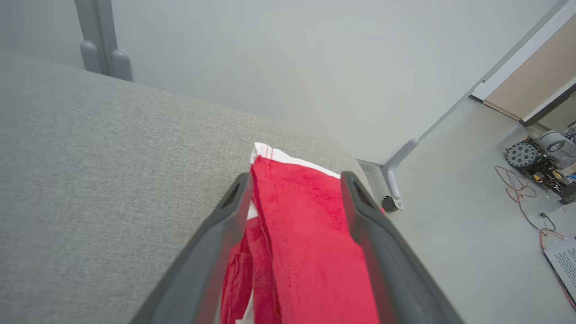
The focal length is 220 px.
Input: Estimate depth: pixel (x=131, y=126). In inches, please. A rough figure will do.
Output: 10 inches
Input: Estimate depth: pixel (x=178, y=197). In inches, please. A rough figure will do.
Output: 9 inches
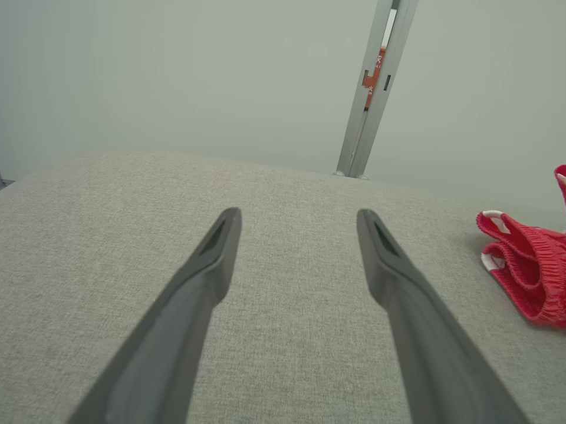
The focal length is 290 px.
Input: Estimate depth: the small orange tag at (x=376, y=70). In inches, please. A rough figure will do.
Output: 26 inches
Input: Estimate depth: pixel (x=127, y=185). In inches, please. A rough figure will do.
Output: 14 inches
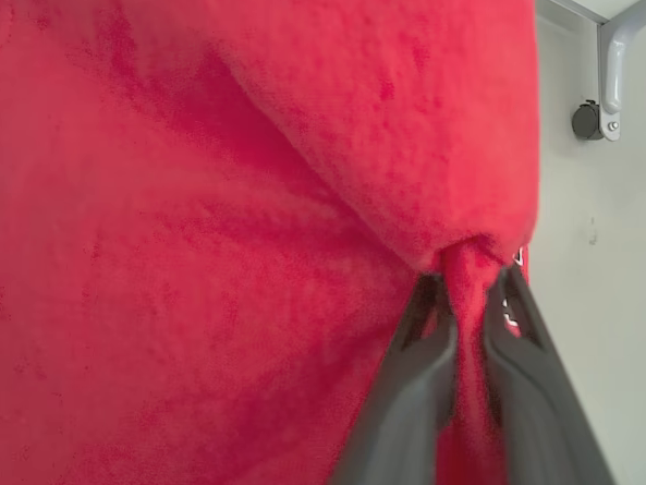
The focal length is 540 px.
Input: Estimate depth: pixel (x=582, y=282). In inches, please. A rough figure will do.
Output: 32 inches
Input: Estimate depth: the grey table leg at (x=613, y=67). In inches, please. A rough figure will do.
Output: 31 inches
